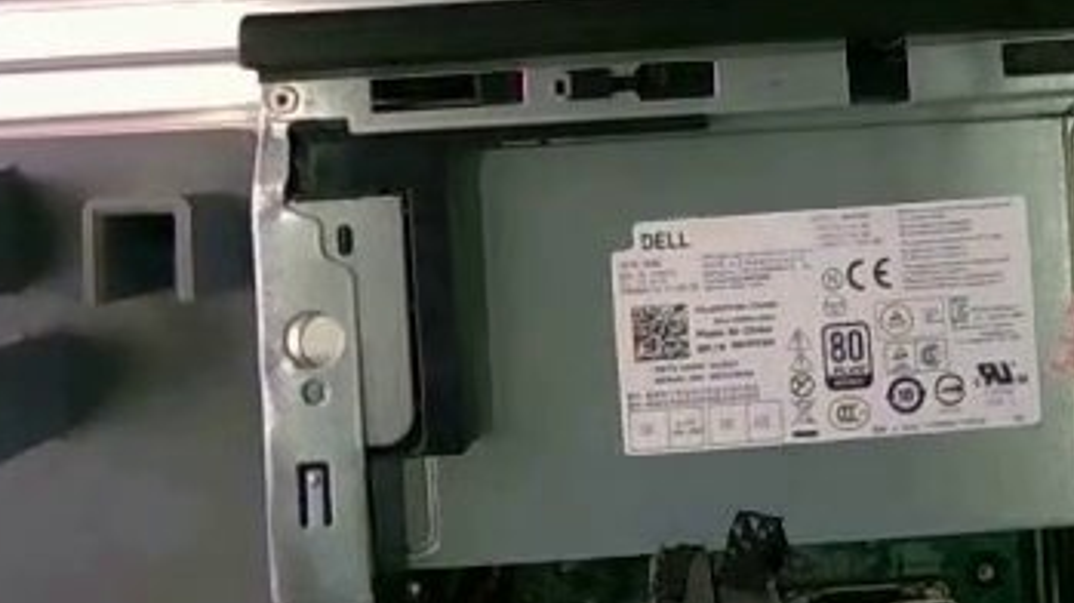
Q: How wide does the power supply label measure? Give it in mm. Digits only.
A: 42
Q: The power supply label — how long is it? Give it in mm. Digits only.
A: 77
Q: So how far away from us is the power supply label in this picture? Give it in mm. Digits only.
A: 223
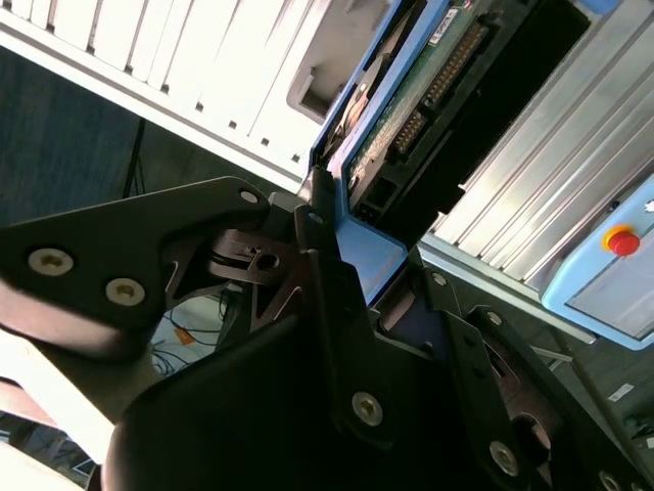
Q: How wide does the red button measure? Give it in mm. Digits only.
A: 27
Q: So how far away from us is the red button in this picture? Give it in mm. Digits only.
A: 456
